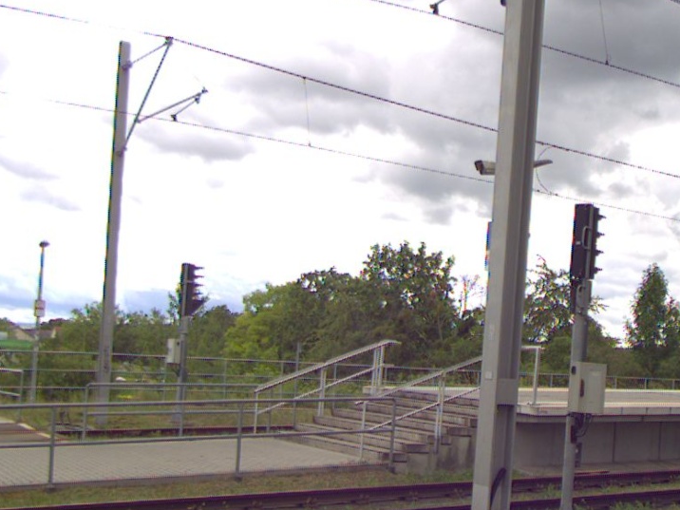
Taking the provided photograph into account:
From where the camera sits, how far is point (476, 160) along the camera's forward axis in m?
9.92

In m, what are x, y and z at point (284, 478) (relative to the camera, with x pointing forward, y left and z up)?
(12.47, 0.75, -2.90)

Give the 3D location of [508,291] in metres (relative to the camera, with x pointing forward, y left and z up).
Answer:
(9.57, -1.75, -0.36)

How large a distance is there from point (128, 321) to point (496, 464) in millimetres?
23046

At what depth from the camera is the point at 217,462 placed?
12.5m

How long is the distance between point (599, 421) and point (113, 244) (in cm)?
1048

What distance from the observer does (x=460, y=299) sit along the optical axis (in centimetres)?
7003

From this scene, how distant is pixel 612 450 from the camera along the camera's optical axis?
16.2 metres

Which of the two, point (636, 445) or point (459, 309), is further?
point (459, 309)

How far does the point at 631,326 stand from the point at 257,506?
1225 inches

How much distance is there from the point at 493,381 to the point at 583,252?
1593 millimetres

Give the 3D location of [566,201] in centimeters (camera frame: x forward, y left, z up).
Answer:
(963, -234, 52)

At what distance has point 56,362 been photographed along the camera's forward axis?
27.3 metres

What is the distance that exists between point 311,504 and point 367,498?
0.78 m

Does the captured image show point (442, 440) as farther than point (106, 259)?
No

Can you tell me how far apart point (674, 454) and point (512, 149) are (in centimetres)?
931

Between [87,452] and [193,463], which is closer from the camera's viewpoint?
[193,463]

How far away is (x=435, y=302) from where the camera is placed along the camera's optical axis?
71.2m

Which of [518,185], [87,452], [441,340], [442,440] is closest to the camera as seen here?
[518,185]

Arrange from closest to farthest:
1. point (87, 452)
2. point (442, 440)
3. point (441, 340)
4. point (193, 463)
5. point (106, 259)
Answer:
point (193, 463), point (87, 452), point (442, 440), point (106, 259), point (441, 340)

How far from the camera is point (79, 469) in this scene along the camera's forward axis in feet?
38.5

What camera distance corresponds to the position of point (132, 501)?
10425 millimetres

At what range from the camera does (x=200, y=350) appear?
2623cm
